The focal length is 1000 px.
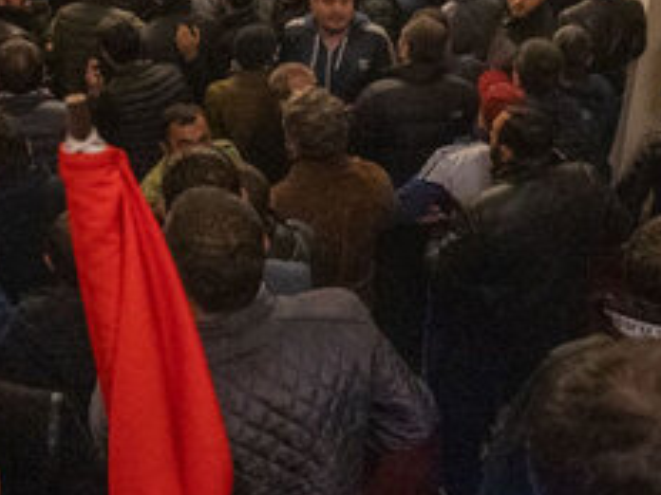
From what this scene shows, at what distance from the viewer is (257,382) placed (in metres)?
2.16

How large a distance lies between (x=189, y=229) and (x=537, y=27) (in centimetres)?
321

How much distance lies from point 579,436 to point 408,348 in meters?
3.21

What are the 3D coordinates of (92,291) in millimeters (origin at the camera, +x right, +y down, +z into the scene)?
(-381, 69, 1661)

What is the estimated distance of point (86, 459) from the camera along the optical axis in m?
2.11

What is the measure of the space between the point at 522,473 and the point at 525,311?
113cm

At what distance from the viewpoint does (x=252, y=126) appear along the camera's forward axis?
160 inches

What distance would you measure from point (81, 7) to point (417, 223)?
78.6 inches

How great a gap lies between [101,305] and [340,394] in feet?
2.42

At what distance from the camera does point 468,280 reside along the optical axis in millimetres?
3160

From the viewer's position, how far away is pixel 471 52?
489 centimetres

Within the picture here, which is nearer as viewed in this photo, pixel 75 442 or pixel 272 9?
pixel 75 442

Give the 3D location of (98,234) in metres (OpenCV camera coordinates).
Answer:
(-0.37, -0.02, 1.64)

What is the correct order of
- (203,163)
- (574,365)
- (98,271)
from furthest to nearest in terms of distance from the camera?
(203,163)
(98,271)
(574,365)

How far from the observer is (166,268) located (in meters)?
1.67

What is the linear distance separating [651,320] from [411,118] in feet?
5.94

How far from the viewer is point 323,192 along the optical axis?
3347 millimetres

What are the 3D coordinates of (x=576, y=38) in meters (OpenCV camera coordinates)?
(0.99, -0.84, 3.92)

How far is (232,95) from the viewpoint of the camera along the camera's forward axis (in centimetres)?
405

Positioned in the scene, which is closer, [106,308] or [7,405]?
[106,308]

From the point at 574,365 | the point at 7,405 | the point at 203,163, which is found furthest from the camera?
the point at 203,163

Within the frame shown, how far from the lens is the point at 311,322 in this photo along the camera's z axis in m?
2.25

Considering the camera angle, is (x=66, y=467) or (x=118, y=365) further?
(x=66, y=467)
